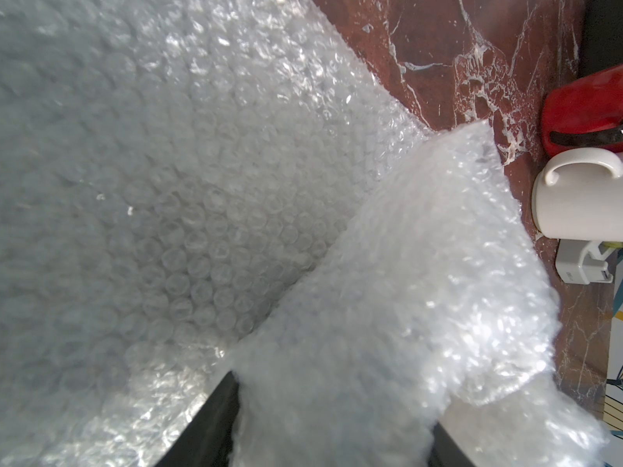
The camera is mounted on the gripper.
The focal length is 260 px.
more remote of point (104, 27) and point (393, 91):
point (393, 91)
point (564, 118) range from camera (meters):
0.282
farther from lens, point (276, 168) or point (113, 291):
point (276, 168)
